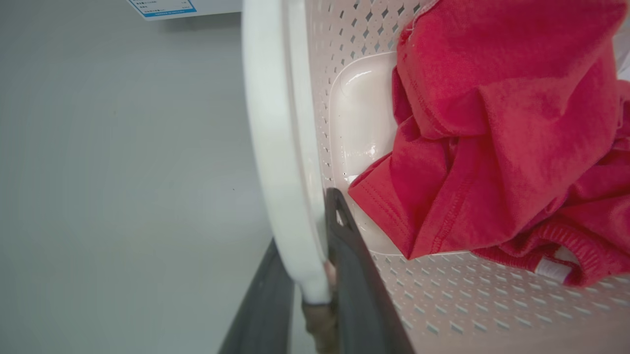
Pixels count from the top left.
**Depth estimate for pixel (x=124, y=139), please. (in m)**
Approximately 0.211 m.

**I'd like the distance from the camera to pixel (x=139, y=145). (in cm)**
Somewhere near 21.2 cm.

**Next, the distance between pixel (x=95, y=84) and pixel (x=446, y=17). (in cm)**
It comes to 29.0 cm.

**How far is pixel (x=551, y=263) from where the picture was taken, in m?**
0.146 m or so.

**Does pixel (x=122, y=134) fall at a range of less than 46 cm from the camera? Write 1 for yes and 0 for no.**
1

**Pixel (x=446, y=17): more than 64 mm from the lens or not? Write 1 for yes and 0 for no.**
1

